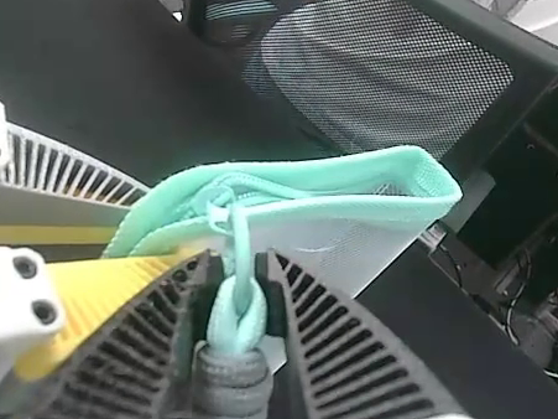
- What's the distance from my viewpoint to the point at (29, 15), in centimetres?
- The point at (29, 15) sits about 54.5 centimetres away.
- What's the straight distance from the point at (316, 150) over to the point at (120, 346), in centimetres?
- That's roughly 50.1 centimetres.
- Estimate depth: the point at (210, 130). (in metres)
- It's roughly 0.536 metres from the lens.
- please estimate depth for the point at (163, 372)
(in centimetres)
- It's about 9.5 centimetres away.
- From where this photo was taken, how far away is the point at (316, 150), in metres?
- It's about 0.587 metres away.
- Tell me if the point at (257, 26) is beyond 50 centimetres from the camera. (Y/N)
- Y
